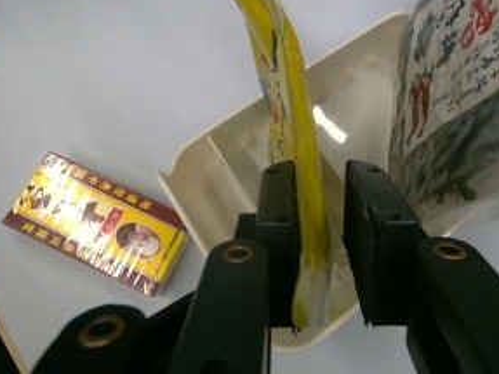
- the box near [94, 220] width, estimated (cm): 5.7
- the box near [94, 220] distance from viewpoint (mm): 266
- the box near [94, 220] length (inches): 4.8
